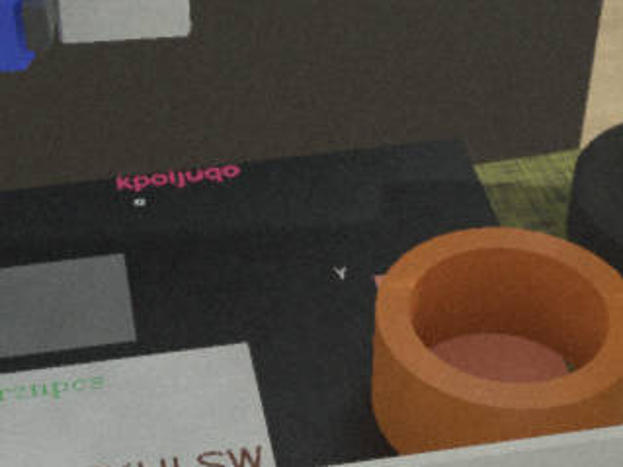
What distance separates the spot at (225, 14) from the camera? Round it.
39 in
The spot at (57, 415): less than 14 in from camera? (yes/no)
No
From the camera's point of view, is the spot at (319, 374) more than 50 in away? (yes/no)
No
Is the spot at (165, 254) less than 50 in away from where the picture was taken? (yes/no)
Yes
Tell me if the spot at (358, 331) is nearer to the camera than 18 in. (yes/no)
No
